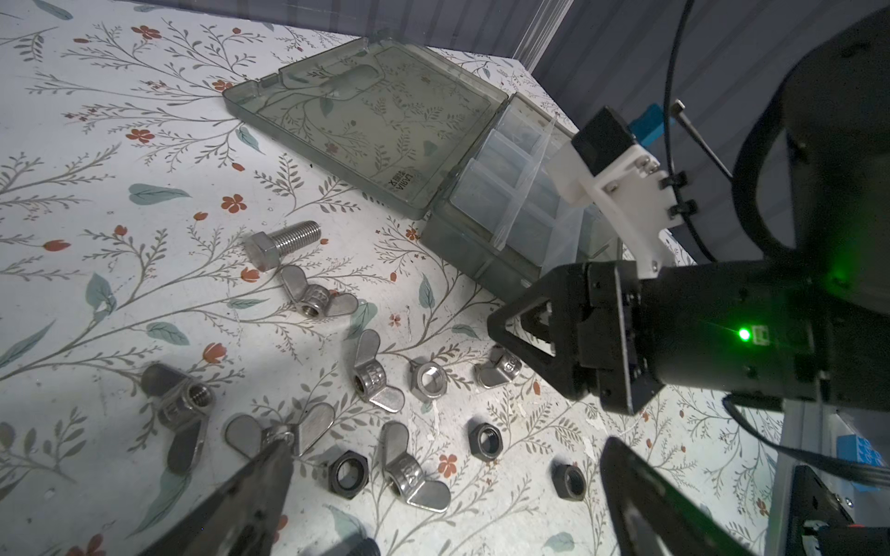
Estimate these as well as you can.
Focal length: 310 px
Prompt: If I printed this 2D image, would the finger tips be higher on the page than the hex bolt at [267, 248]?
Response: No

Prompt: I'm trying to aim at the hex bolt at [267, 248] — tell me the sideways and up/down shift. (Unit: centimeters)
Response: Left 11.6 centimetres, then up 1.2 centimetres

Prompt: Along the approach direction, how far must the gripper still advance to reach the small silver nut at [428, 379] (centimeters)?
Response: 11.0 centimetres

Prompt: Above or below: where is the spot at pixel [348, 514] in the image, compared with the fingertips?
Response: Below

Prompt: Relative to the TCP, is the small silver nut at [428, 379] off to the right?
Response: No

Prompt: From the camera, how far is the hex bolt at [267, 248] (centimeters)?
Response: 20.7 centimetres

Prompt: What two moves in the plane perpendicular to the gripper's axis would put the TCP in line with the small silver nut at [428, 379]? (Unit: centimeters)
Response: Left 1.0 centimetres, then down 7.5 centimetres

